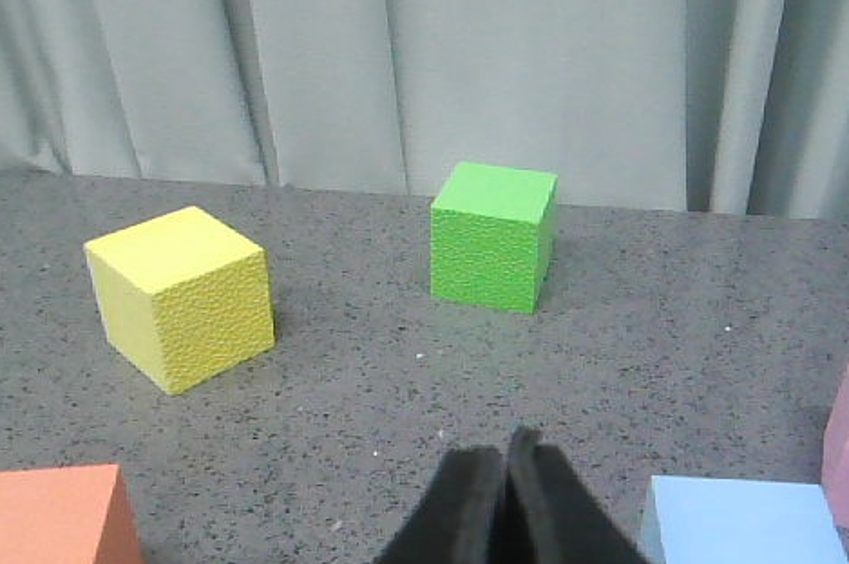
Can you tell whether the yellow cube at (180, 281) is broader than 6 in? no
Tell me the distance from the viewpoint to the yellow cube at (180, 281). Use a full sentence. The yellow cube at (180, 281) is at a depth of 16.1 in.
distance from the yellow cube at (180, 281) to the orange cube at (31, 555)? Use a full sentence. Measured point to point, the yellow cube at (180, 281) and the orange cube at (31, 555) are 6.3 in apart.
